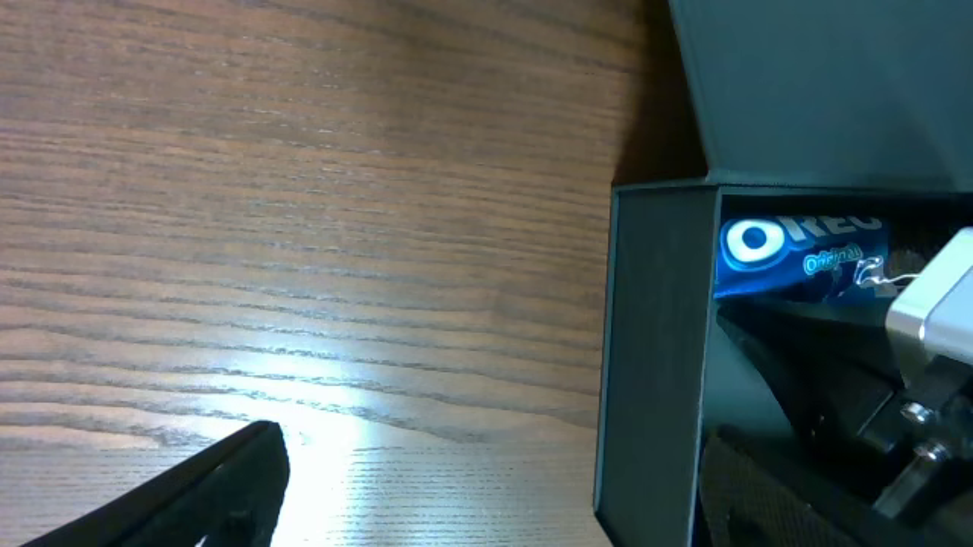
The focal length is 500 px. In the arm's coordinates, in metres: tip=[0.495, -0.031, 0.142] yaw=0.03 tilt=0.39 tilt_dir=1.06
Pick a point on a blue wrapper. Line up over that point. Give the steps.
Blue wrapper: pixel (788, 256)
Going straight down, the gripper lands at: (425, 305)
Error right in the image ≈ 0.162 m
Error up in the image ≈ 0.027 m
Image right, in the arm's axes = (cos(yaw), sin(yaw)) = (cos(0.03), sin(0.03)) = (1.000, 0.030)
Image up, in the arm's axes = (-sin(yaw), cos(yaw)) = (-0.030, 1.000)
Move = error right × image right + error up × image up = 0.162 × (1.000, 0.030) + 0.027 × (-0.030, 1.000) = (0.161, 0.032) m
New position = tip + move = (0.495, -0.031) + (0.161, 0.032) = (0.656, 0.001) m
Length of the move = √(0.161² + 0.032²) = 0.164 m
Lined up before moving (within 0.02 m)? 0.164 ≥ 0.02, so no
